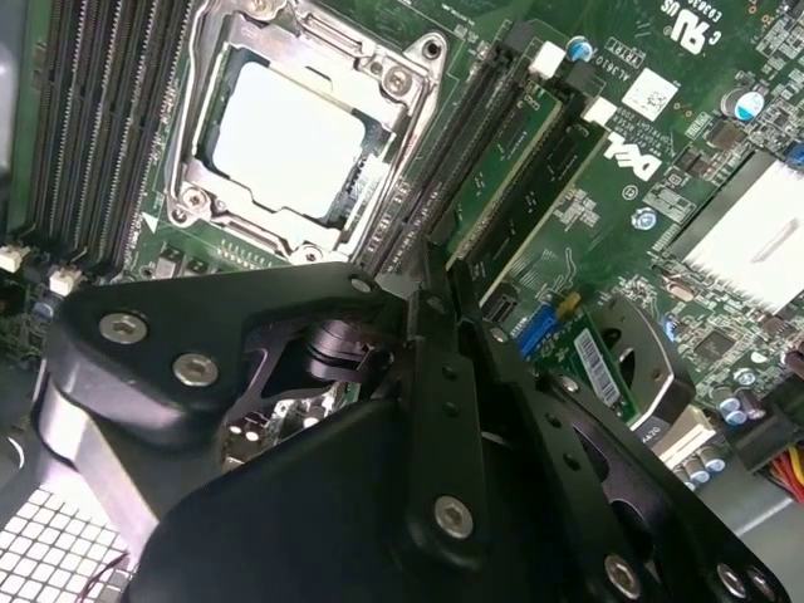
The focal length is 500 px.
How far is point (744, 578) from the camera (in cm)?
8.1
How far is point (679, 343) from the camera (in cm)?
20.1
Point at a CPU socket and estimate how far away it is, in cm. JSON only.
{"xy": [310, 119], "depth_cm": 16.0}
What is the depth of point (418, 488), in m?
0.067
